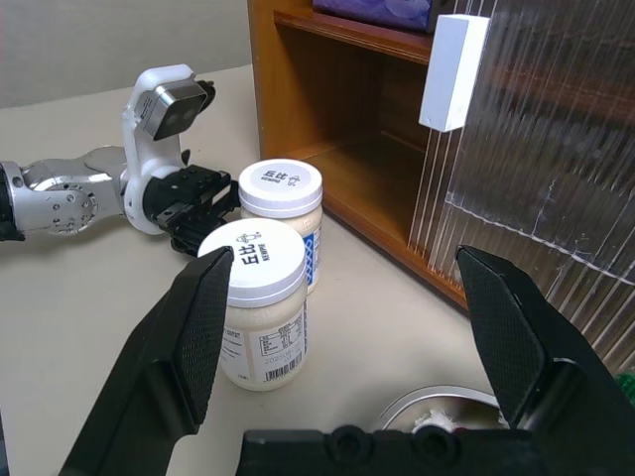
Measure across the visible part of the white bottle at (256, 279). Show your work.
True span ≈ 10.3 cm
Edge pixels: (245, 219), (278, 386)
Span in the image = sqrt((278 - 245)^2 + (386 - 219)^2) = 170 px
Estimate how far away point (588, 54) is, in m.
0.17
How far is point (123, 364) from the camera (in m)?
0.07
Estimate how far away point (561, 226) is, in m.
0.21
